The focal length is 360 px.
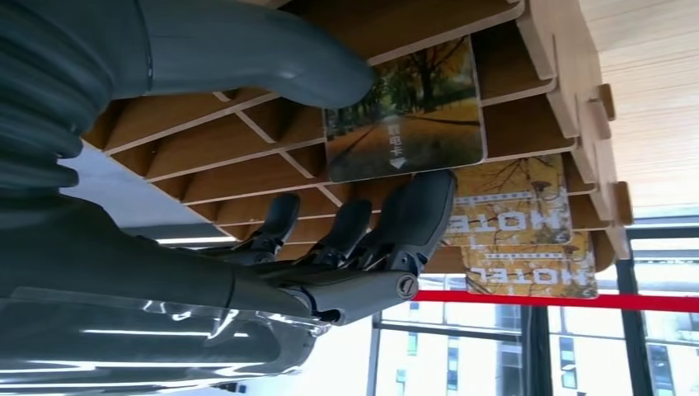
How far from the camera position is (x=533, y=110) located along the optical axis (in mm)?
123

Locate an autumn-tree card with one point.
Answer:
[404,111]

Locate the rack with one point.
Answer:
(248, 176)

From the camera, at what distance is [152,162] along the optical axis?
0.19 m

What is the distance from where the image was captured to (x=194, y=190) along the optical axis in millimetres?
200

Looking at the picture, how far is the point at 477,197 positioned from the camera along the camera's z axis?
140mm

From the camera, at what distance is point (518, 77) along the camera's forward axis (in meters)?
0.10

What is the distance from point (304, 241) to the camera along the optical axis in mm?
210

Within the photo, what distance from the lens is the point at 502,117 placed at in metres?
0.13
